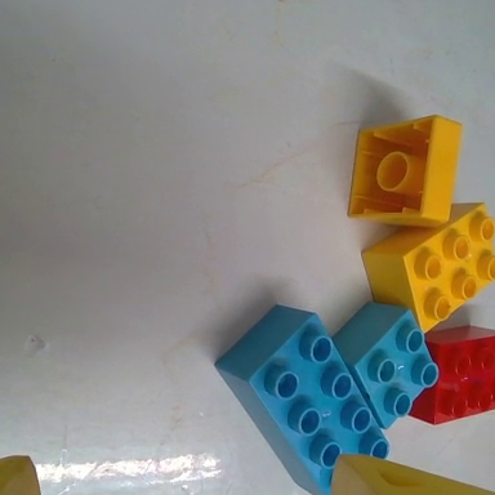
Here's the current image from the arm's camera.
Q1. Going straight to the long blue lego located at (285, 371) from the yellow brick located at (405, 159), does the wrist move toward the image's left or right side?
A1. Left

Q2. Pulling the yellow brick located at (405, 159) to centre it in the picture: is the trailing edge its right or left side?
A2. Right

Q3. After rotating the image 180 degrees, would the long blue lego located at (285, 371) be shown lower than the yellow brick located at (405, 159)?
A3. No

